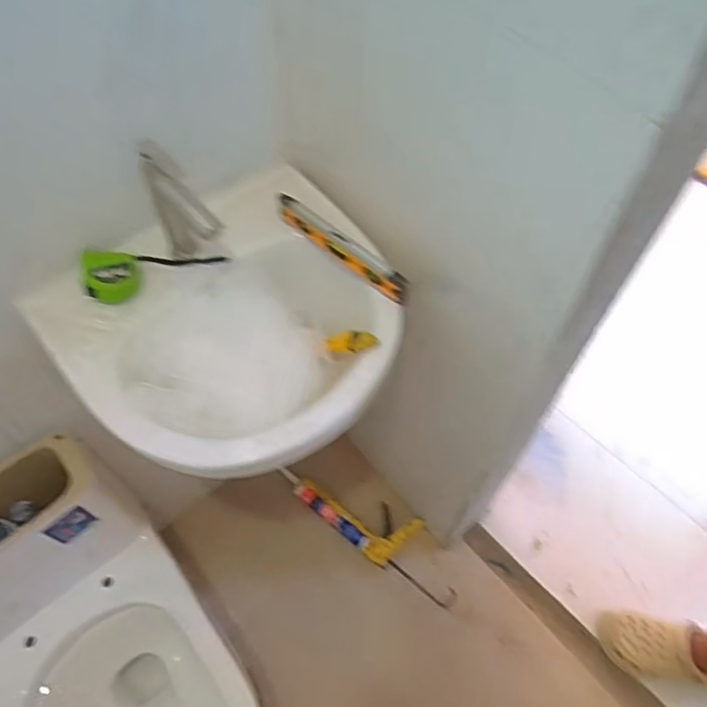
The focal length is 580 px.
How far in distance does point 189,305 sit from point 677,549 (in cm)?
120.7

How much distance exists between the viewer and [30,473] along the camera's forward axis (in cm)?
85.5

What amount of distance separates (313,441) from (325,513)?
768mm

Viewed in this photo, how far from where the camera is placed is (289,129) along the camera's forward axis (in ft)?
2.472

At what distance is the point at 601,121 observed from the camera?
2.335 ft

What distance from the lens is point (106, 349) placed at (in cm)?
66.8

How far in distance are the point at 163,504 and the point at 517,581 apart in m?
0.820

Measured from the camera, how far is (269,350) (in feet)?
2.285

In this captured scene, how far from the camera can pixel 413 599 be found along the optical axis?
1.230m

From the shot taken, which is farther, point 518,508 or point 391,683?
point 518,508

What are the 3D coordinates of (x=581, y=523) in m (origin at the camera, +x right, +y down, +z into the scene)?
(0.529, 0.395, 1.359)

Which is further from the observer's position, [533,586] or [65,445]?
[533,586]

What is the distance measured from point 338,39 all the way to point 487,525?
41.93 inches

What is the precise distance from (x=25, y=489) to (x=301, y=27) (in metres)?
0.744

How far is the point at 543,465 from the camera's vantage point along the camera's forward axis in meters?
1.414

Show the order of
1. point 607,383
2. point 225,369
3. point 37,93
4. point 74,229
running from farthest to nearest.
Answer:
point 607,383 → point 74,229 → point 37,93 → point 225,369

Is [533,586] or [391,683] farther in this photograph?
[533,586]

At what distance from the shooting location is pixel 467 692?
1.194 meters

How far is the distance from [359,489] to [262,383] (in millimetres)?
818

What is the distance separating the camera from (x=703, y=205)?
5.967ft

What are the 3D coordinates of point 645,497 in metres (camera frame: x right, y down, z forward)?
(0.683, 0.336, 1.367)

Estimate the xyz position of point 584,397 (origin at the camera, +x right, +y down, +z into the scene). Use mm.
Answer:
(610, 115, 1545)

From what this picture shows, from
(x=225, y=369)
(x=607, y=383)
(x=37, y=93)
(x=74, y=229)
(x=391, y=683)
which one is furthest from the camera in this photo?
(x=607, y=383)
